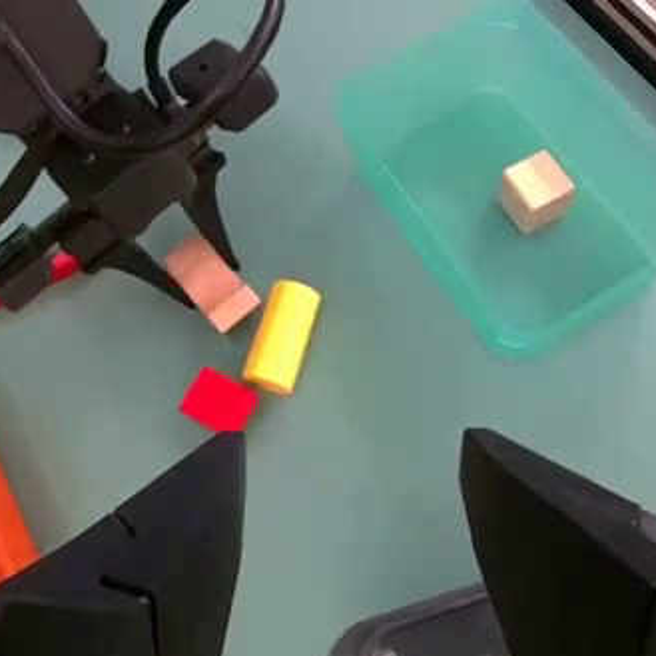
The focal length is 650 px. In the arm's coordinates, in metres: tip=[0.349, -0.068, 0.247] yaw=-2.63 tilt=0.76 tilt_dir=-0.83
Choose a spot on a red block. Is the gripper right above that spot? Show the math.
Red block: pixel (220, 401)
Where the gripper would land: (428, 567)
Offset right in the image ≈ -0.109 m
Offset up in the image ≈ 0.089 m
Image right, in the arm's axes = (cos(yaw), sin(yaw)) = (cos(-2.63), sin(-2.63)) = (-0.872, -0.490)
Image up, in the arm's axes = (-sin(yaw), cos(yaw)) = (0.490, -0.872)
Move = offset right × image right + offset up × image up = -0.109 × (-0.872, -0.490) + 0.089 × (0.490, -0.872) = (0.139, -0.024) m
Goal = tip + move = (0.349, -0.068) + (0.139, -0.024) = (0.488, -0.092) m
Length of the move = √(0.139² + (-0.024)²) = 0.141 m
Lined up (within 0.02 m)? 0.141 ≥ 0.02, so no
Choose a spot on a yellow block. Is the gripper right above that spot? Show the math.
Yellow block: pixel (278, 349)
Where the gripper would land: (428, 567)
Offset right in the image ≈ -0.074 m
Offset up in the image ≈ 0.115 m
Image right, in the arm's axes = (cos(yaw), sin(yaw)) = (cos(-2.63), sin(-2.63)) = (-0.872, -0.490)
Image up, in the arm's axes = (-sin(yaw), cos(yaw)) = (0.490, -0.872)
Move = offset right × image right + offset up × image up = -0.074 × (-0.872, -0.490) + 0.115 × (0.490, -0.872) = (0.121, -0.064) m
Goal = tip + move = (0.349, -0.068) + (0.121, -0.064) = (0.470, -0.132) m
Length of the move = √(0.121² + (-0.064)²) = 0.137 m
Lined up (within 0.02 m)? 0.137 ≥ 0.02, so no
